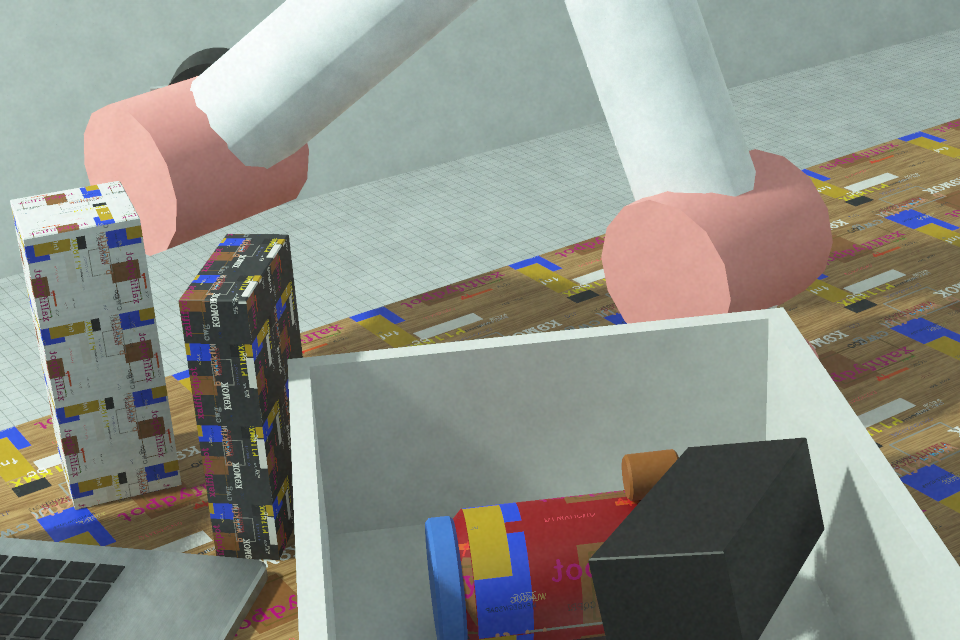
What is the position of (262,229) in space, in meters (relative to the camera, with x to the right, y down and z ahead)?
(-0.460, -0.191, 3.499)

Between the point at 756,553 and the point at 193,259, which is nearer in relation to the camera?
the point at 756,553

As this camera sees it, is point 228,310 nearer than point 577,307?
Yes

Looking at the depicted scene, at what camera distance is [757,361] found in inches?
39.46

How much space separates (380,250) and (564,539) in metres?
2.518

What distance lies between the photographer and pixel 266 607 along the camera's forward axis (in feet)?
3.143

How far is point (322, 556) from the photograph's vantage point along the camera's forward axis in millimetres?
797

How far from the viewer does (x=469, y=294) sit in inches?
52.28

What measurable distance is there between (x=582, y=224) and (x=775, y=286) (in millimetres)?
2362

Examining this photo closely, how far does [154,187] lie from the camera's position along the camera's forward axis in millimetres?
1093

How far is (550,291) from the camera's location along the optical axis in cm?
132.5

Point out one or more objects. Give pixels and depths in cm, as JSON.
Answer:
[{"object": "box", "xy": [244, 389], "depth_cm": 95.0}, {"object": "jar", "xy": [520, 567], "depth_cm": 86.5}]

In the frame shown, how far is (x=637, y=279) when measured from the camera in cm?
108.5

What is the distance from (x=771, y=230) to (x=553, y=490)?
0.219m

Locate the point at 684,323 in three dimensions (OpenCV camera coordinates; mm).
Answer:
(122, 2, 990)

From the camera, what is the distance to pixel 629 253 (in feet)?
3.550

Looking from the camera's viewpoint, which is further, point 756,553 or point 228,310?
point 228,310

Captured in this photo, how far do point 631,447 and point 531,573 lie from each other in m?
0.175
